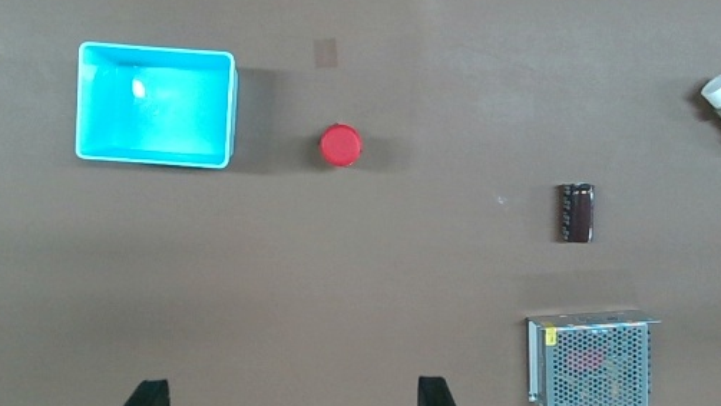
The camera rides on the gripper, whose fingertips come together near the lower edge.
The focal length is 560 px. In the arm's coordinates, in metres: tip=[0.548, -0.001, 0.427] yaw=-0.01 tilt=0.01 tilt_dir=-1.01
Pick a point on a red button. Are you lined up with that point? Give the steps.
Red button: at (340, 142)
Going straight down, the gripper lands at: (319, 210)
Gap right in the image: about 0.022 m
Gap up in the image: about 0.073 m
Image right, in the arm's axes = (cos(yaw), sin(yaw)) = (cos(-0.01), sin(-0.01)) = (1.000, -0.010)
Image up, in the arm's axes = (-sin(yaw), cos(yaw)) = (0.010, 1.000)
Move = gap right * image right + gap up * image up = 0.022 * (1.000, -0.010) + 0.073 * (0.010, 1.000) = (0.023, 0.073) m
New position = tip + move = (0.548, -0.001) + (0.023, 0.073) = (0.571, 0.072) m
Distance to move = sqrt(0.023^2 + 0.073^2) = 0.077 m
Lined up (within 0.02 m)? 0.077 >= 0.02, so no
